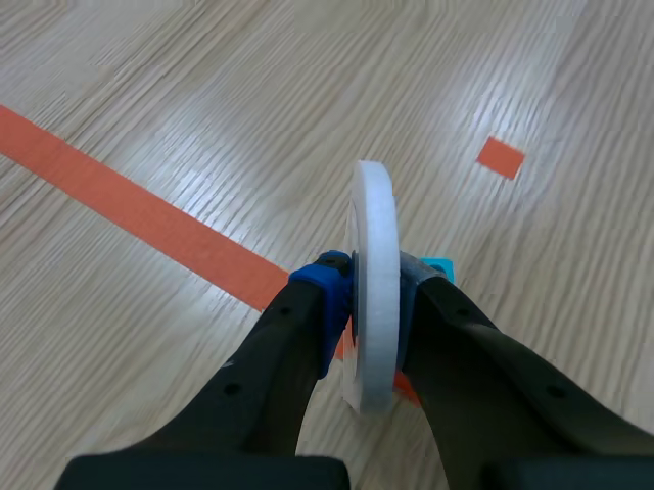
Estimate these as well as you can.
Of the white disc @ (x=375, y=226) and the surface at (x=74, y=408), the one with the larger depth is the surface at (x=74, y=408).
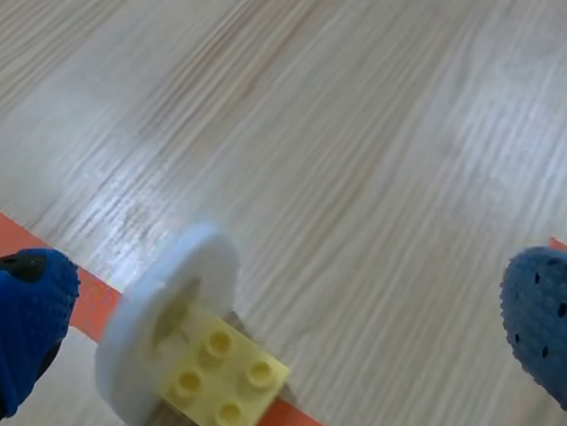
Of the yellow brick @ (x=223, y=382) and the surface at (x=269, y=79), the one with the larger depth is the surface at (x=269, y=79).
